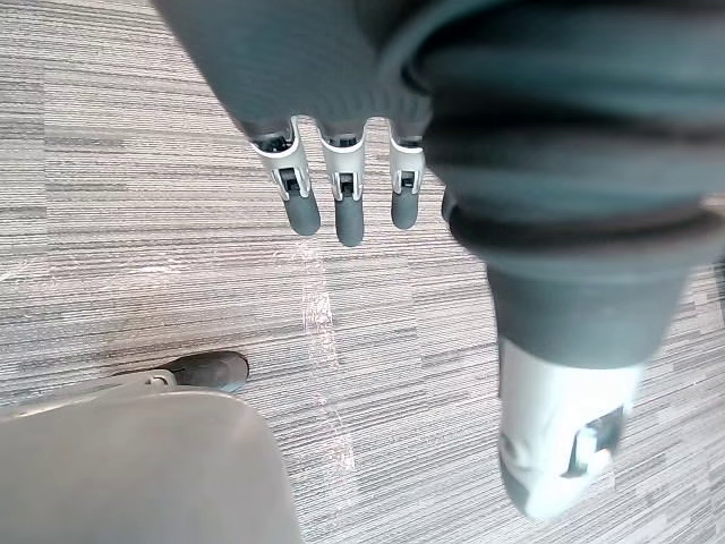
* **point (361, 56) depth (from camera):** 5.9 centimeters.
* **which nearer point (359, 96) or point (441, 451):** Point (359, 96).
* **depth to point (696, 482):** 99.5 centimeters.
